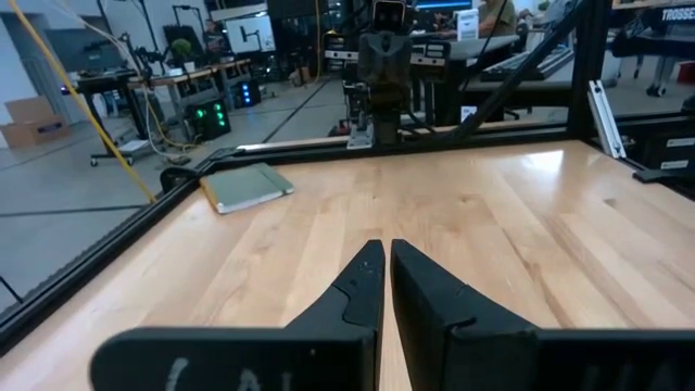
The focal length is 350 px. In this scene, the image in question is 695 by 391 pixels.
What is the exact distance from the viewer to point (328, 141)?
777 millimetres

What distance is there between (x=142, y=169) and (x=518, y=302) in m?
4.14

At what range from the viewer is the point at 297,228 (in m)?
0.48

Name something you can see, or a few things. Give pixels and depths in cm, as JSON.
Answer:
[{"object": "notebook", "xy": [247, 187], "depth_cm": 61.2}]

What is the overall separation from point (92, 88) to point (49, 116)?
1992mm

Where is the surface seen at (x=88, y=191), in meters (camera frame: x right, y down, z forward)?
(-2.496, -0.066, 3.321)

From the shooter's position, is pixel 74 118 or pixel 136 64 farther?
pixel 74 118

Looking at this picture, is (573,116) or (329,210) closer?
(329,210)

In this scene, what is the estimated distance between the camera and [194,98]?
463.9 cm

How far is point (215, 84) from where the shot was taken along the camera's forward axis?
529.9cm

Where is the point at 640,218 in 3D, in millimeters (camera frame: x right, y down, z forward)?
(332, 23, 399)

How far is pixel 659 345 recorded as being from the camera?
0.114ft

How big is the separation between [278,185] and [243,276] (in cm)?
24.2

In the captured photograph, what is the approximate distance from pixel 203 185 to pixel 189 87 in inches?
190.52

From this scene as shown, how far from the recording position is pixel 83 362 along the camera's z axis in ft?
1.00

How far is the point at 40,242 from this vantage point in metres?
2.43

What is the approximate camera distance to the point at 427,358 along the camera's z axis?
0.07m

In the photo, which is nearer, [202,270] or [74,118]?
[202,270]
